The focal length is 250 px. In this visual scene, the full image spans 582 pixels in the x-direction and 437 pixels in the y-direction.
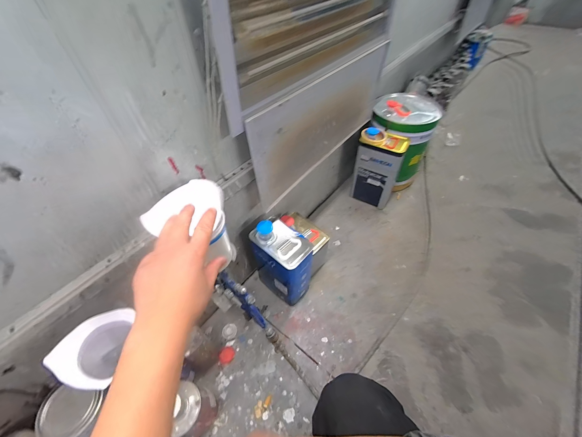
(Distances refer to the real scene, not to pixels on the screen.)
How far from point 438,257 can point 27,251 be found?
3.676 feet

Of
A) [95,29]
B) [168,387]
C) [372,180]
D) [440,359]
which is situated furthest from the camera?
[372,180]

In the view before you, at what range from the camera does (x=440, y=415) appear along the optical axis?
651 millimetres

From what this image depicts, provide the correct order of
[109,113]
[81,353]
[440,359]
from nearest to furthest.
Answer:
[109,113]
[81,353]
[440,359]

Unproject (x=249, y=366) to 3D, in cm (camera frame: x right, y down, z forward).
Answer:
(-11.9, 42.7, 72.0)

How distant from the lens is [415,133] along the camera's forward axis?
3.258 ft

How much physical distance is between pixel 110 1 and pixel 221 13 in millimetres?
131

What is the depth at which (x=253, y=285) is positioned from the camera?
883 millimetres

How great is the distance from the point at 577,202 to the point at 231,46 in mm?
1644

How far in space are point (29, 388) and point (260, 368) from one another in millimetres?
488

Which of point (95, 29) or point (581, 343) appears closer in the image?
point (95, 29)

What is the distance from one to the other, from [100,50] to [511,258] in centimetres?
128.4

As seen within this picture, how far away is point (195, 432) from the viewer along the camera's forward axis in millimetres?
639

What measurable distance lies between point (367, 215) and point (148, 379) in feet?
3.40

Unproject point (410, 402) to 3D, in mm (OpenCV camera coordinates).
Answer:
(325, 498, 675)

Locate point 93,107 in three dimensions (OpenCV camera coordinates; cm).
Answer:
(-26.4, -14.9, 33.3)

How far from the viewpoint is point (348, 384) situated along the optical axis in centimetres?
47.3

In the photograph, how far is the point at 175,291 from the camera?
0.900 ft

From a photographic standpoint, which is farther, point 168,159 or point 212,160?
point 212,160

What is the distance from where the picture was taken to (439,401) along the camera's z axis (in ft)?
2.19

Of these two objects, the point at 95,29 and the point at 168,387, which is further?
the point at 95,29

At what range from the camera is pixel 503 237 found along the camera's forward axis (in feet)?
3.33

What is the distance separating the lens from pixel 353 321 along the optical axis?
2.651ft
